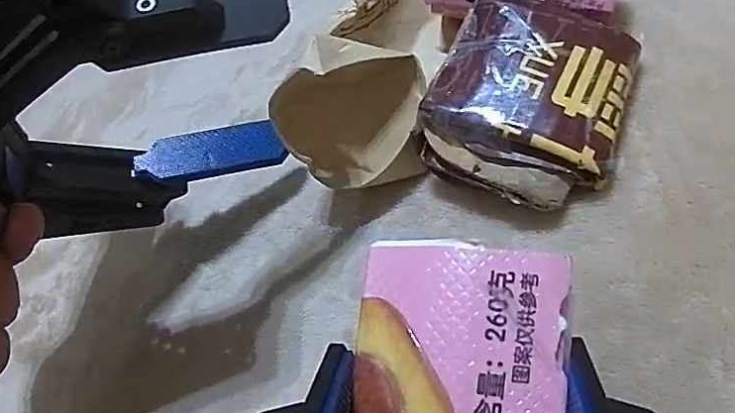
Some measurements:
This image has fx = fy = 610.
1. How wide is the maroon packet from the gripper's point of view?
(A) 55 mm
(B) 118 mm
(A) 55 mm
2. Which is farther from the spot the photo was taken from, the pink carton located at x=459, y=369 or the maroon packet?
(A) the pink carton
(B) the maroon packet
(B) the maroon packet
